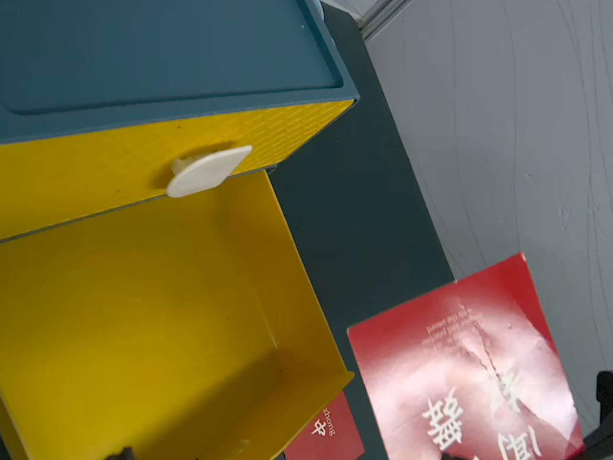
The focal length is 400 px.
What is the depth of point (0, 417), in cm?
16.3
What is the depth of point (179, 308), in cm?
27.6
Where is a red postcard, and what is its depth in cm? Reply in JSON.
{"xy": [463, 375], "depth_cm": 21.2}
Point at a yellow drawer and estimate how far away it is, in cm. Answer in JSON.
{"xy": [141, 328], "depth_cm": 25.4}
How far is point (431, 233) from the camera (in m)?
0.691
